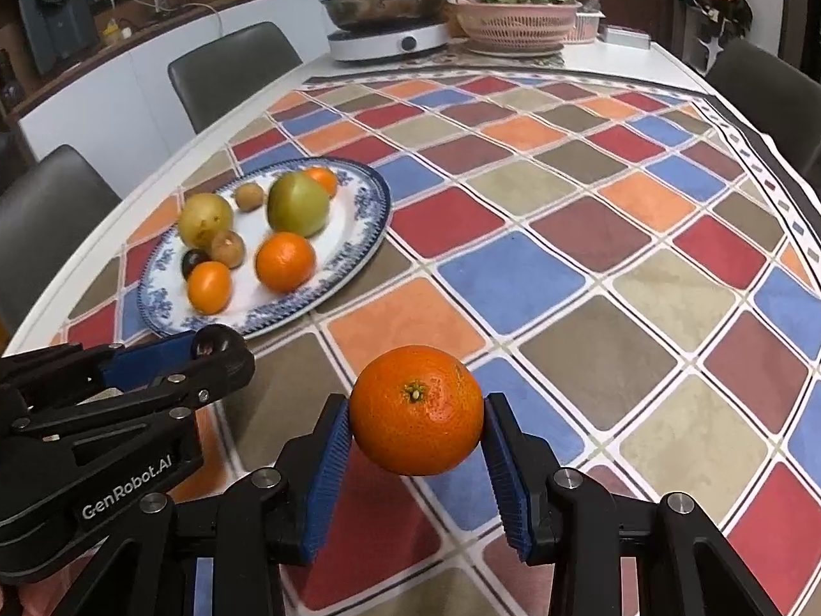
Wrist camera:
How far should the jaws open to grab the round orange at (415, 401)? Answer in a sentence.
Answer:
Width-wise, the round orange at (415, 401) comes in at 3.9 centimetres.
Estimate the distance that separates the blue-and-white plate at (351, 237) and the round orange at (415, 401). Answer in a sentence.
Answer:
The distance of the blue-and-white plate at (351, 237) from the round orange at (415, 401) is about 18.0 centimetres.
